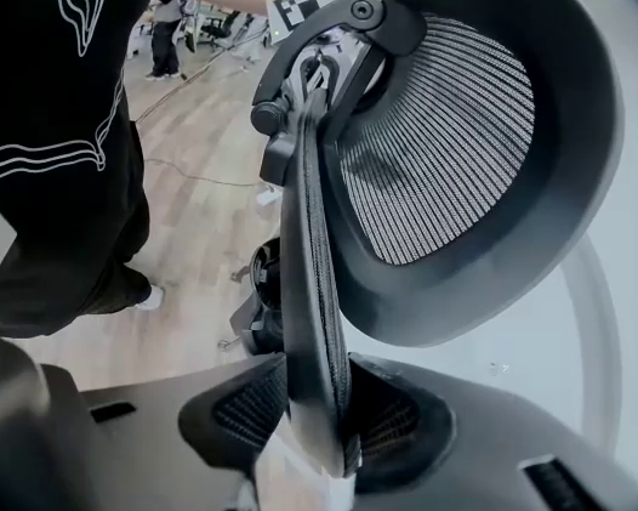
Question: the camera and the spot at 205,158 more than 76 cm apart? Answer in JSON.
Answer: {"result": true}

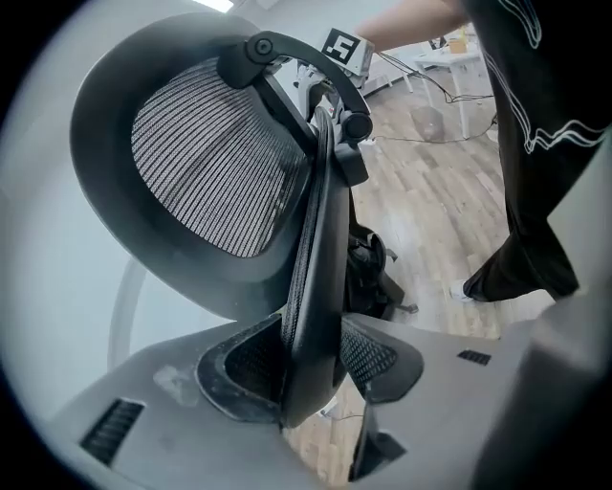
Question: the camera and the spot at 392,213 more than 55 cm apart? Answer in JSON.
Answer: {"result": true}

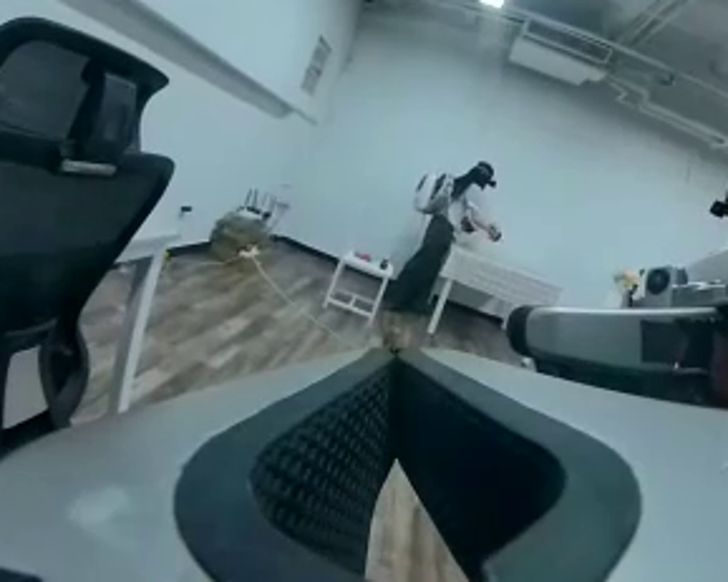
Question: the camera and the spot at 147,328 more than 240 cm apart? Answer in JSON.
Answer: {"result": false}

